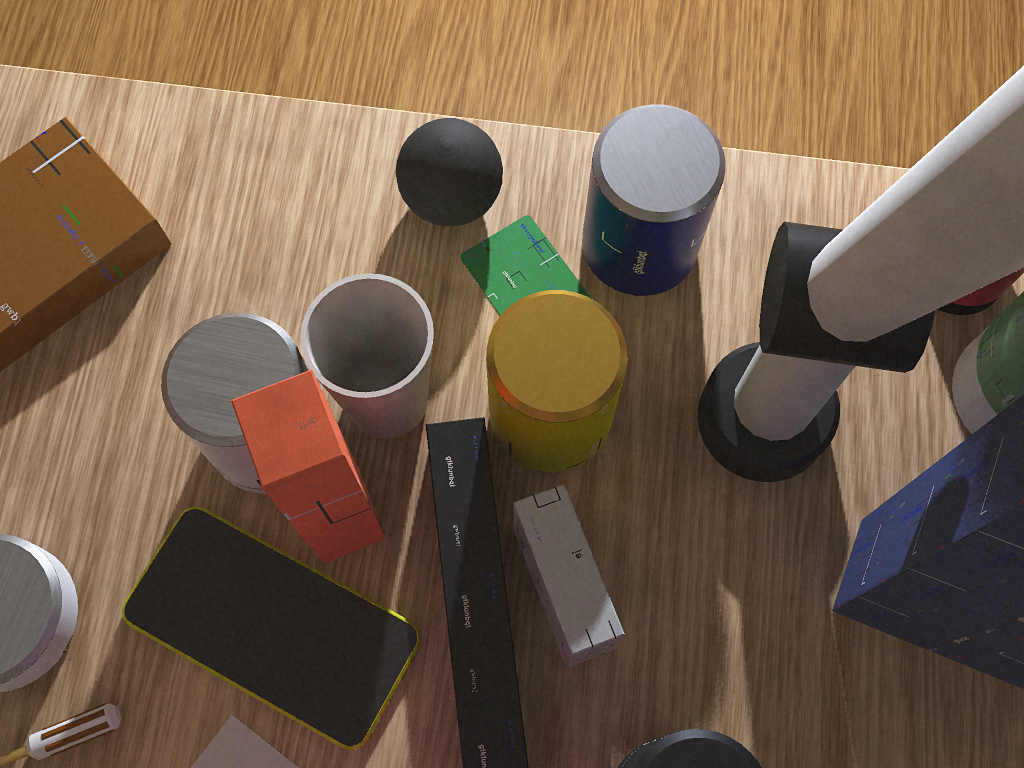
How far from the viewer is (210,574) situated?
67.8 centimetres

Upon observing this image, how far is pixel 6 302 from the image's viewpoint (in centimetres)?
70.4

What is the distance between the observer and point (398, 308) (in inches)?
25.65

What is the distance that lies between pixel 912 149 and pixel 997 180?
137.7 centimetres

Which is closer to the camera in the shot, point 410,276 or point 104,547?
point 104,547

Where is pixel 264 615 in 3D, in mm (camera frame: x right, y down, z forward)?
(-141, 132, 671)

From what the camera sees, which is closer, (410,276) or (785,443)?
(785,443)

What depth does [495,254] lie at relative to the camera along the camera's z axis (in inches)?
29.62

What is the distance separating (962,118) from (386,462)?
1.196 metres

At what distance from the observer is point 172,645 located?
66.5 centimetres

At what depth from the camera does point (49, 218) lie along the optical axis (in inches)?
28.42

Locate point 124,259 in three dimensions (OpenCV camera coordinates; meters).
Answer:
(-0.240, -0.077, 0.730)

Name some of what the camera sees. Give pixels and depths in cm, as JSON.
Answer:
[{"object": "ball", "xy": [449, 172], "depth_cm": 70.2}]

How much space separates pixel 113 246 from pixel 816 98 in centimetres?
115.1

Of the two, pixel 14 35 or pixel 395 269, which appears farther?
pixel 14 35

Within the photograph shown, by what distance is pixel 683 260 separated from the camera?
0.705 meters

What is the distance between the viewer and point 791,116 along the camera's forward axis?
1601 millimetres

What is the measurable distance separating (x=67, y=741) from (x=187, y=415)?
198mm
